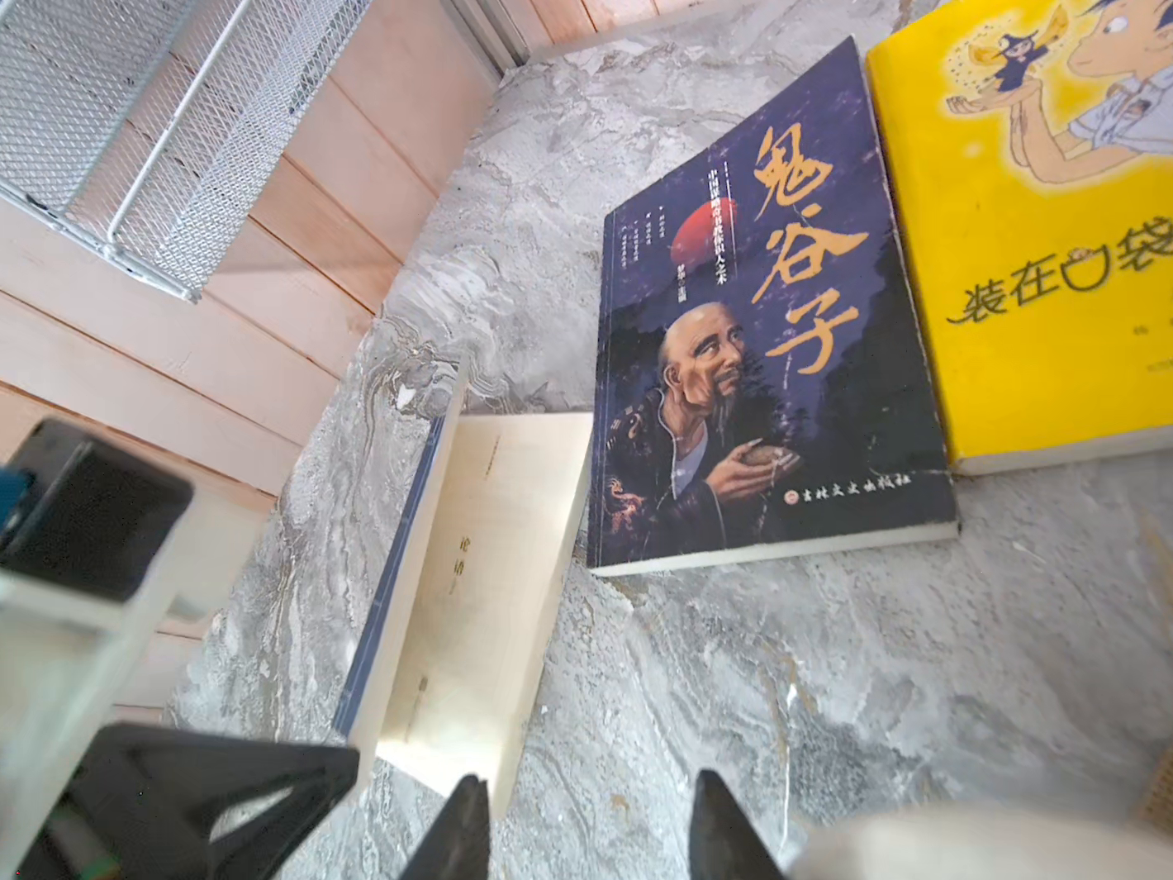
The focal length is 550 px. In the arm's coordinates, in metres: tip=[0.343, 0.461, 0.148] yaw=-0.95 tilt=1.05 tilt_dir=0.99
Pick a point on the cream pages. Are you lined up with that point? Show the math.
Cream pages: at (485, 558)
Going straight down, the gripper lands at: (799, 803)
Gap right in the picture ≈ -0.146 m
Gap up in the picture ≈ 0.109 m
Picture right, in the arm's axes = (cos(yaw), sin(yaw)) = (cos(-0.95), sin(-0.95)) = (0.582, -0.813)
Picture up, in the arm's axes = (-sin(yaw), cos(yaw)) = (0.813, 0.582)
Move = gap right · picture right + gap up · picture up = -0.146 · (0.582, -0.813) + 0.109 · (0.813, 0.582) = (0.004, 0.182) m
Target = tip + move = (0.343, 0.461) + (0.004, 0.182) = (0.347, 0.643) m
Length of the move = √(0.004² + 0.182²) = 0.182 m
Lined up (within 0.02 m)? 0.182 ≥ 0.02, so no
